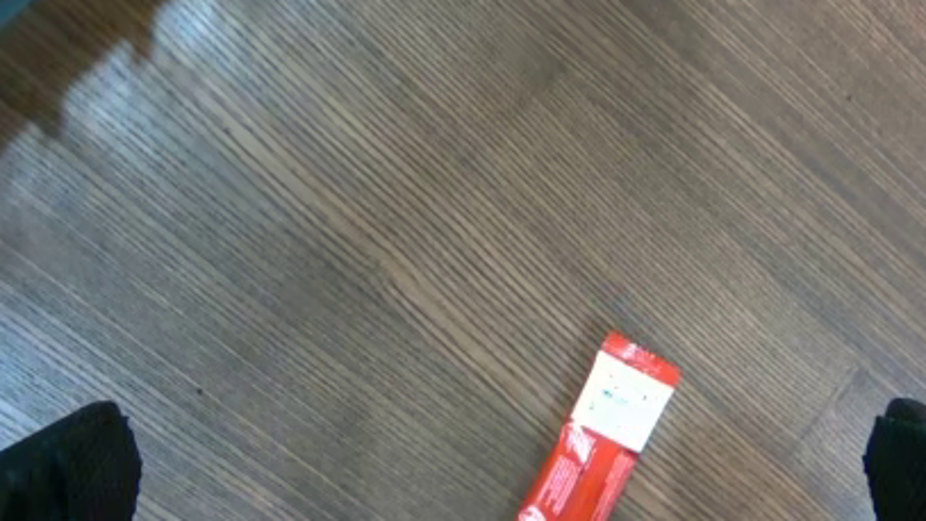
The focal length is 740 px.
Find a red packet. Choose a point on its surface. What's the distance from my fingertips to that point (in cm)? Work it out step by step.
Where the fingertips would meet: at (499, 443), depth ≈ 9.5 cm
Red packet: at (629, 387), depth ≈ 25.5 cm
Forward = object depth - fingertip depth = 25.5 - 9.5 = 16.0 cm
Right of the fingertips ≈ 4.3 cm
Down from the fingertips ≈ 3.7 cm
Straight-line distance = sqrt(forward^2 + right^2 + down^2) = sqrt(16.0^2 + 4.3^2 + 3.7^2) = 17.0 cm
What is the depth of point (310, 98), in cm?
24.3
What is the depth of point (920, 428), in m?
0.085
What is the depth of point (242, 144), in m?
0.238
